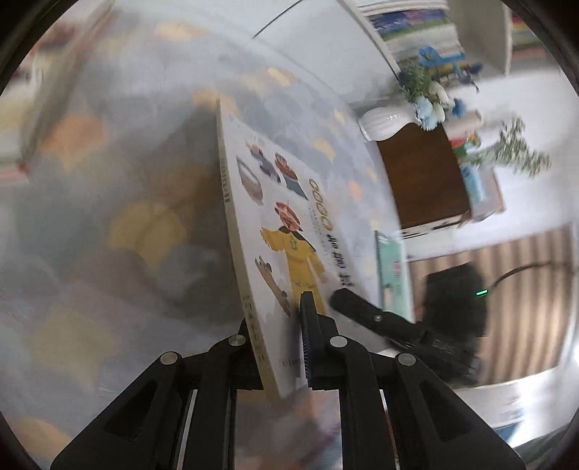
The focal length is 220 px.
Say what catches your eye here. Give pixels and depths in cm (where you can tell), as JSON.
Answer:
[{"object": "green book", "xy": [393, 267], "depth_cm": 44.3}, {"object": "white vase", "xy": [384, 125], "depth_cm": 48.9}, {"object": "white picture book", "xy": [285, 231]}]

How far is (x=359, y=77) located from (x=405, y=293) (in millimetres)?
550

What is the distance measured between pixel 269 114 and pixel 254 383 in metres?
0.27

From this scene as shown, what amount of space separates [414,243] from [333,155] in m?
1.64

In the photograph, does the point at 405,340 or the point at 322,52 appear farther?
the point at 322,52

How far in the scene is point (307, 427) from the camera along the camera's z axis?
0.594 feet

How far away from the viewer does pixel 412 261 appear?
66.16 inches

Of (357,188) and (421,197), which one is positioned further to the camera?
(421,197)

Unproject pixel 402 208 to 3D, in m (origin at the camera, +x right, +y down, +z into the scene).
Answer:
(0.345, -0.095, 0.598)

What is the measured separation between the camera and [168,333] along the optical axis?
0.12 meters

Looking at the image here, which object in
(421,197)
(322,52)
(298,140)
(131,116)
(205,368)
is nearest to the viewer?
(205,368)

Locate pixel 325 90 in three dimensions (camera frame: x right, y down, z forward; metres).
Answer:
(0.092, -0.349, 0.431)

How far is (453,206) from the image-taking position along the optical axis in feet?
1.61

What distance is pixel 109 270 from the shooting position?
10.0 cm

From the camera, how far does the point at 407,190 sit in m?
0.58

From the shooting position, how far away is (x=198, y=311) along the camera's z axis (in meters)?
0.14

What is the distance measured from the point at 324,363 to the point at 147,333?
107mm

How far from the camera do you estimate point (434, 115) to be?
41.2 cm
